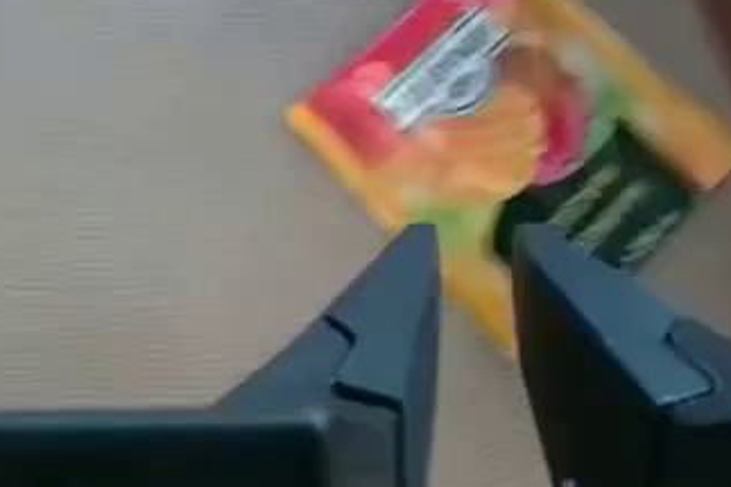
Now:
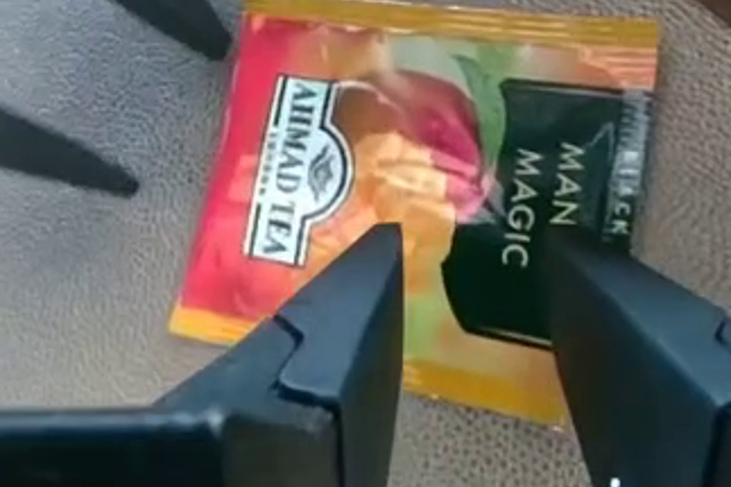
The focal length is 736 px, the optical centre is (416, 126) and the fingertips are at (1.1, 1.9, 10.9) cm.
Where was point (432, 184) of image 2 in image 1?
[533, 146]
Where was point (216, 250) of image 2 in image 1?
[356, 83]
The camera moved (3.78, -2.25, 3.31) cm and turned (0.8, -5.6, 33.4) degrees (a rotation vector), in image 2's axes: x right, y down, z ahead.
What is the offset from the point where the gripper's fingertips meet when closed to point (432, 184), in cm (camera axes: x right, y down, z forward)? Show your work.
Match in image 1: (533, 146)
Lens distortion: small
Without the rotation = (533, 146) rotated by (-0.8, 5.6, -33.4) degrees = (598, 66)
Disparity in x = 598 − 432 = 166 px
Pixels from centre = 598 − 416 = 182 px
Depth = (focal length × move right − pixels from centre × move ahead) / disparity = (736 × 3.78 − 182 × 3.31) / 166 = (2782.08 − 602.42) / 166 = 2179.66 / 166 = 13.1 cm
Right of the camera = (x − centre x) × depth / focal length = (432 − 416) × 13.1 / 736 = 0.3 cm
Down from the camera = (y − centre y) × depth / focal length = (184 − 126) × 13.1 / 736 = 1.0 cm
Offset = (right, down, depth) − fingertips = (0.3, 1.0, 13.1) − (1.1, 1.9, 10.9) = (-0.8, -0.9, 2.2) cm
Is that point where the fingertips would close? no
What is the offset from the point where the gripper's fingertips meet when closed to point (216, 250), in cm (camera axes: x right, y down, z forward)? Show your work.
Match in image 1: (356, 83)
Lens distortion: small
Without the rotation = (356, 83) rotated by (-0.8, 5.6, -33.4) degrees = (413, 113)
Disparity in x = 413 − 216 = 197 px
Pixels from centre = 413 − 416 = -3 px
Depth = (focal length × move right − pixels from centre × move ahead) / disparity = (736 × 3.78 − (-3) × 3.31) / 197 = (2782.08 − (-9.93)) / 197 = 2792.01 / 197 = 14.2 cm
Right of the camera = (x − centre x) × depth / focal length = (216 − 416) × 14.2 / 736 = -3.9 cm
Down from the camera = (y − centre y) × depth / focal length = (250 − 126) × 14.2 / 736 = 2.4 cm
Offset = (right, down, depth) − fingertips = (-3.9, 2.4, 14.2) − (1.1, 1.9, 10.9) = (-5.0, 0.5, 3.3) cm
Is that point where the fingertips would close? no
